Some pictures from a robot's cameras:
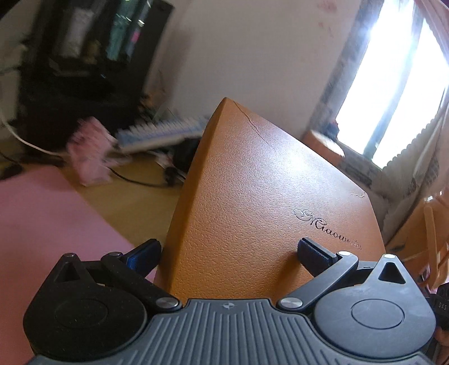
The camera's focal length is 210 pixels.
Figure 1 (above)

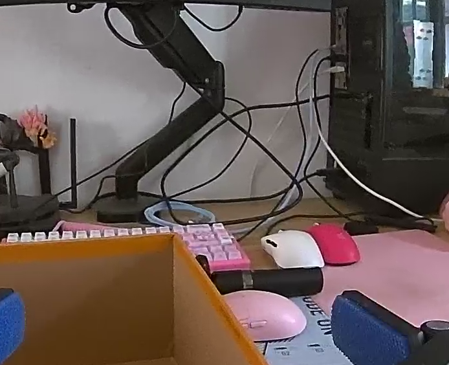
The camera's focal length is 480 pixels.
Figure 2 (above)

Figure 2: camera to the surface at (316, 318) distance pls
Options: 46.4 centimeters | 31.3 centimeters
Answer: 46.4 centimeters
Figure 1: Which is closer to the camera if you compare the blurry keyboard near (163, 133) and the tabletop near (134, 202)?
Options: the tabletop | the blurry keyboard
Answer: the tabletop
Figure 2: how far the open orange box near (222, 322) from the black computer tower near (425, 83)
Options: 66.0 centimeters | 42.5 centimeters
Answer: 66.0 centimeters
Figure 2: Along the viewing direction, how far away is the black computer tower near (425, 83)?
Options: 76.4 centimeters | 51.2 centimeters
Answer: 76.4 centimeters
